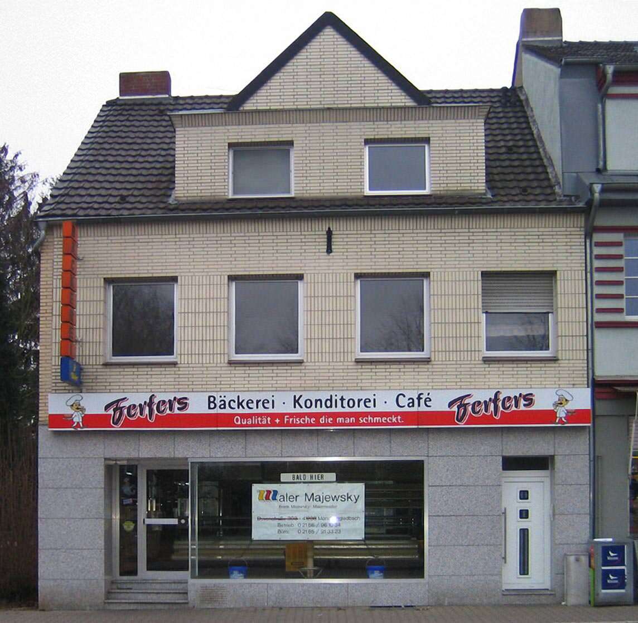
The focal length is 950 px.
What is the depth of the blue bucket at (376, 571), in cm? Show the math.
Edge pixels: (366, 571), (384, 571)
Physical size ≈ 29.7 cm
Size in the image = 384 - 366 = 18 px
Depth = focal length · physical size / size in the image = 950 · 29.7 / 18 = 1567.5 cm
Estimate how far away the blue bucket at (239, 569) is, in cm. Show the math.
Edge pixels: (227, 569), (248, 569)
Physical size ≈ 32.4 cm
Size in the image = 248 - 227 = 21 px
Depth = focal length · physical size / size in the image = 950 · 32.4 / 21 = 1465.7 cm
